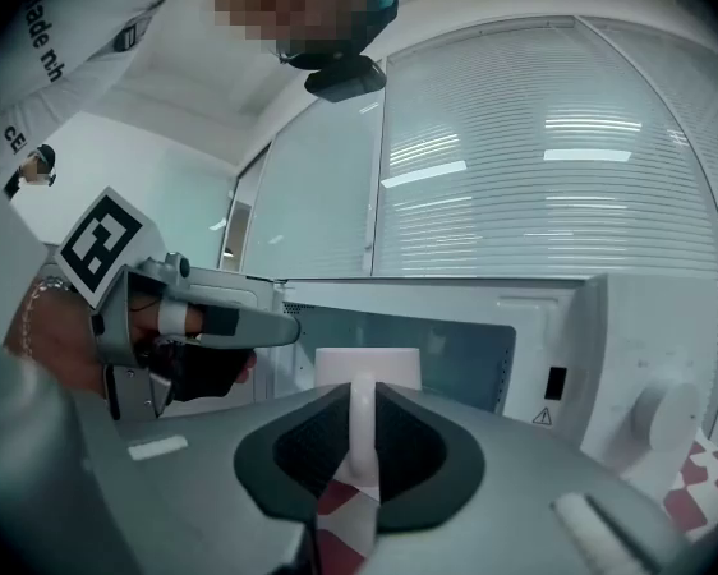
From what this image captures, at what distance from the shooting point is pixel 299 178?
1027 millimetres

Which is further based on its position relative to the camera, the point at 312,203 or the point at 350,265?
the point at 312,203

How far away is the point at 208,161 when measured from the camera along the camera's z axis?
1.867 m

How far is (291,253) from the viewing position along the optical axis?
927 mm

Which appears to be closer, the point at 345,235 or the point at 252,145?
the point at 345,235

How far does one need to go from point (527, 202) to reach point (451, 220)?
0.682ft

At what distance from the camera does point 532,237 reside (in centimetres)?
36.1

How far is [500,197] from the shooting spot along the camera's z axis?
16.31 inches

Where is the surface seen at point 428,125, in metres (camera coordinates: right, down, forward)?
(0.248, -0.599, 0.568)

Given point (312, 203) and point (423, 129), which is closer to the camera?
point (423, 129)

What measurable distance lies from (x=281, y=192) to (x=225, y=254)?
1.580 metres

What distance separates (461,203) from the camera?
47.7 centimetres

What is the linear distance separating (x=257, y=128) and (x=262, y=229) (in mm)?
1845

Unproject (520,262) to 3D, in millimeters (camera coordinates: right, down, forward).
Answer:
(384, -63, 374)

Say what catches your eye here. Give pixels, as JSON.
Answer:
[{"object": "pale cup", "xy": [367, 366]}, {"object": "round knob", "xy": [658, 417]}]

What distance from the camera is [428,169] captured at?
55.1 cm

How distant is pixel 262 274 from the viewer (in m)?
1.115

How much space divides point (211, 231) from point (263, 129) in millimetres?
1377
